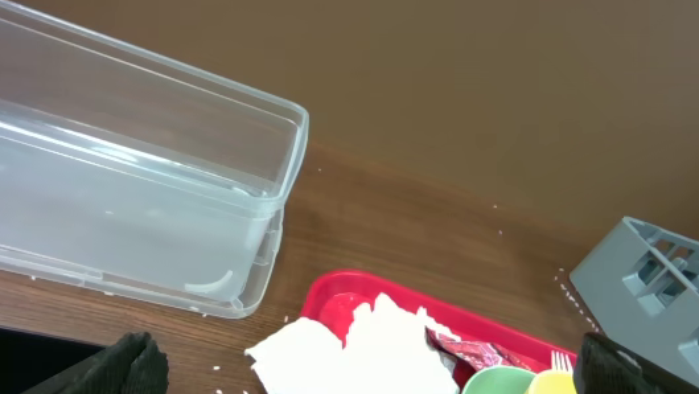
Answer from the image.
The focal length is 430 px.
sideways and up-down TCP shift to the green bowl at 497,385 = Right 8.9 cm / down 17.2 cm
forward TCP travel left to the green bowl at 497,385 = 14.1 cm
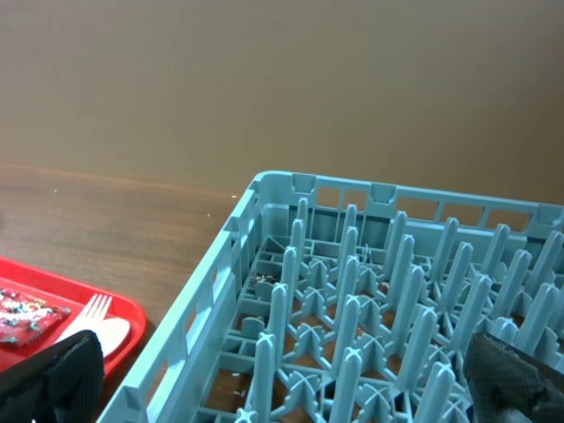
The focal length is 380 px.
forward TCP travel left to the red wrapper at 18,316 = 19.6 cm
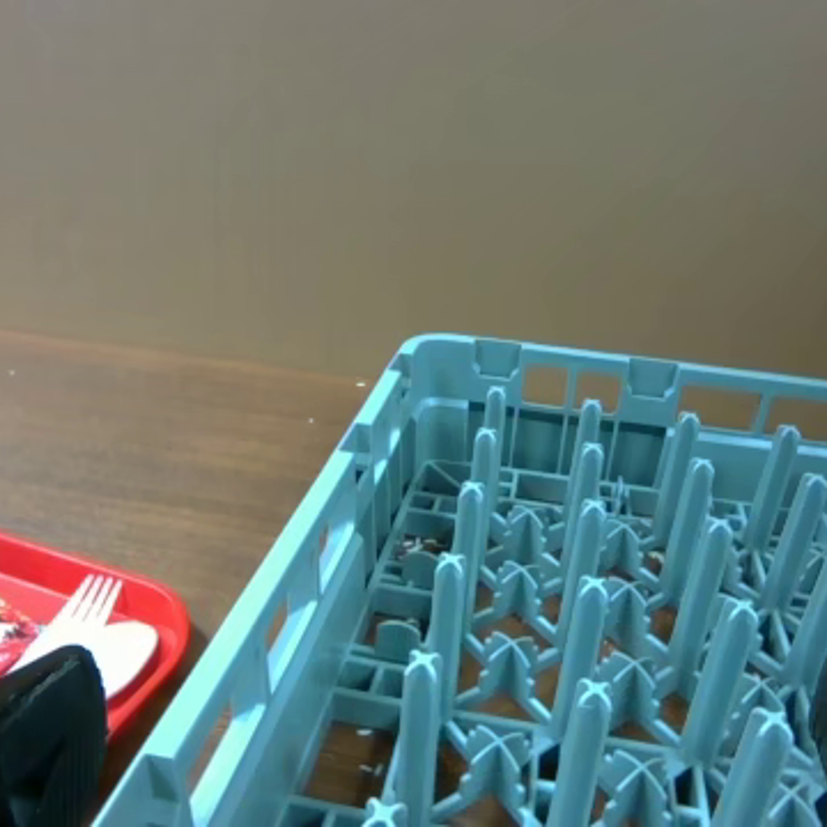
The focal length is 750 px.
forward TCP travel left to the red serving tray at 31,573 = 23.5 cm
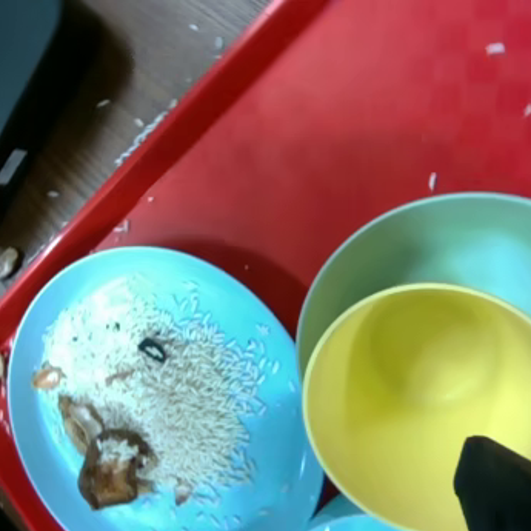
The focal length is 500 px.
forward TCP travel left to the red serving tray at 356,100 = 16.5 cm
